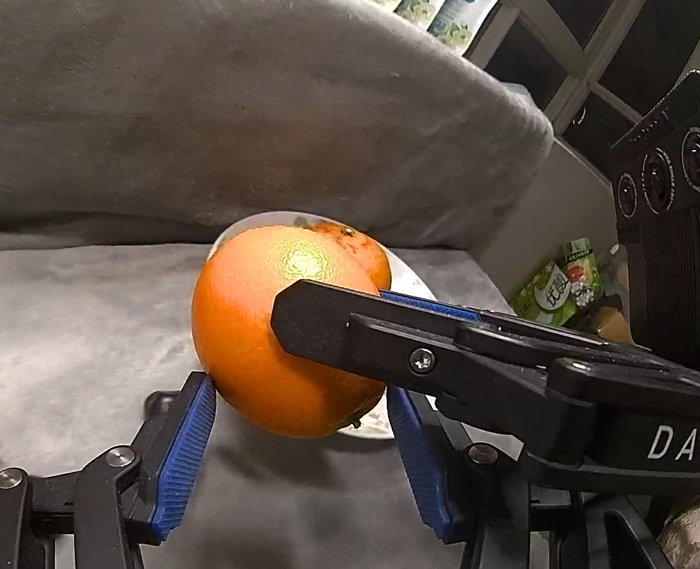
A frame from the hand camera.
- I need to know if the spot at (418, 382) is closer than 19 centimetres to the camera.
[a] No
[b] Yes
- [b] Yes
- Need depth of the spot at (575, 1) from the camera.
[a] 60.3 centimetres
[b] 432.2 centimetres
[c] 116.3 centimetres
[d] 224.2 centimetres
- [c] 116.3 centimetres
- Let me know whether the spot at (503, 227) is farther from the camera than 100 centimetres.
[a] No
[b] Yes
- [a] No
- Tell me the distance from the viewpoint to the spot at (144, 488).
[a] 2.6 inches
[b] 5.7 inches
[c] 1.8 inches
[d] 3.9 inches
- [a] 2.6 inches
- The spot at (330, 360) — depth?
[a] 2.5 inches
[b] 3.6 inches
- [b] 3.6 inches
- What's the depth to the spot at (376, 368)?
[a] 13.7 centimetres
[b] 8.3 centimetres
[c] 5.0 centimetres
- [b] 8.3 centimetres
